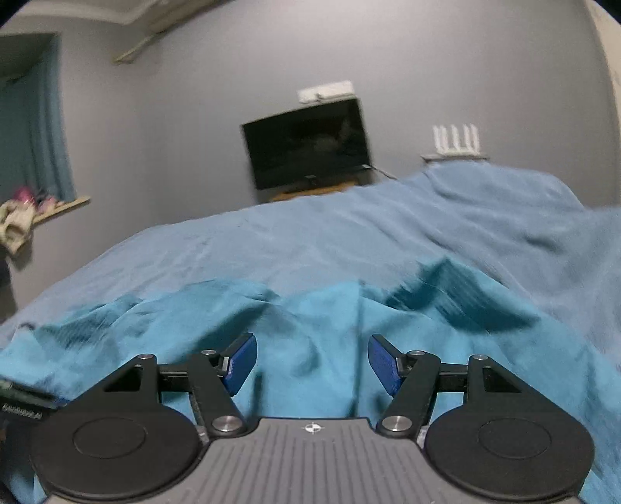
Relative to the camera, is point [138, 92] nearer than point [382, 217]? Reply YES or NO.
Answer:
NO
Relative to the camera, is point [316, 218] nearer than point [197, 213]? Reply YES or NO.
Answer:
YES
Relative to the camera, is point [274, 144] nearer than point [163, 111]? Reply YES or NO.
Answer:
YES
Estimate the distance from the camera to point [284, 220]. I need it in feet.
Answer:
It's roughly 2.5 feet from the lens.
What's the distance between point [316, 218] and point [197, 213] in feet?
Answer:
~6.5 feet
